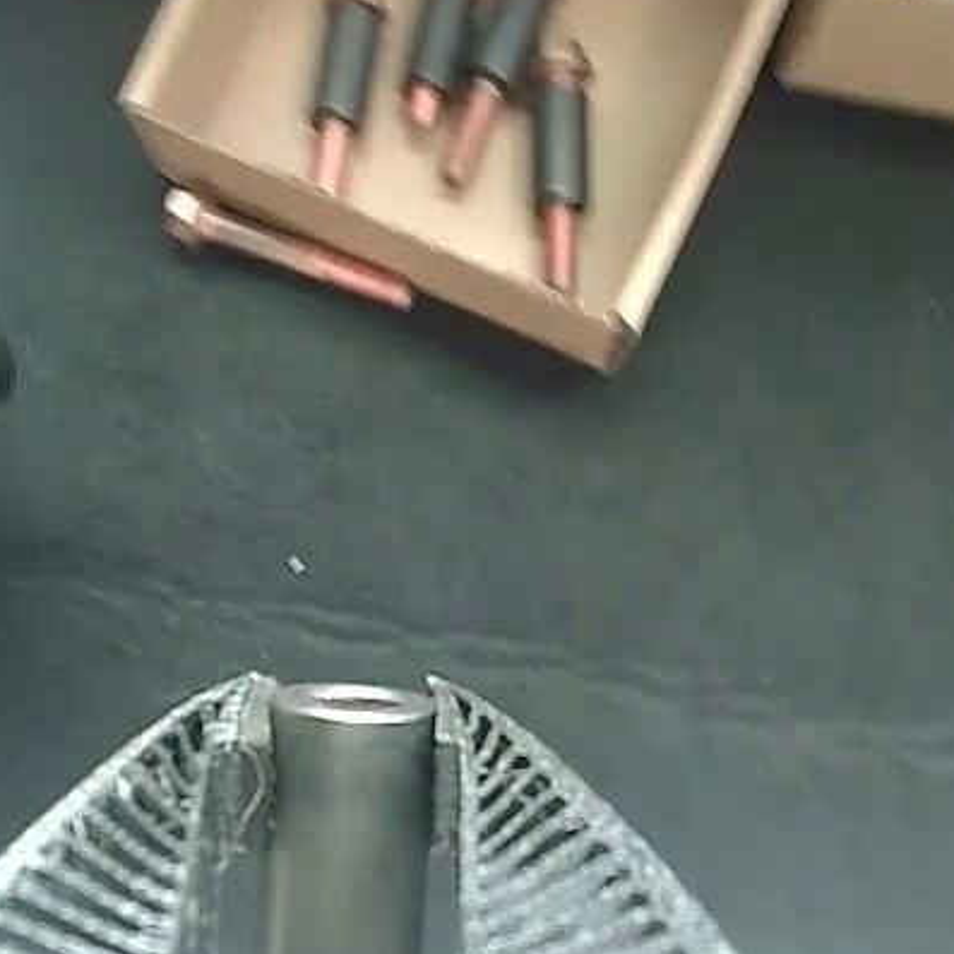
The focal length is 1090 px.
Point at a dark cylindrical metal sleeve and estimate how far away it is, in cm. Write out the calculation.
Pixel: (352, 878)
Edges: (267, 861), (425, 869)
Apparent span = √((425 − 267)² + (869 − 861)²) = 158 px
Actual span ≈ 1.9 cm
Depth = focal length × actual span / apparent span = 1090 × 1.9 / 158 = 13.1 cm
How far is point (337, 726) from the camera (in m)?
0.123
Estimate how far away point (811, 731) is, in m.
0.316
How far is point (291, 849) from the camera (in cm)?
12.6
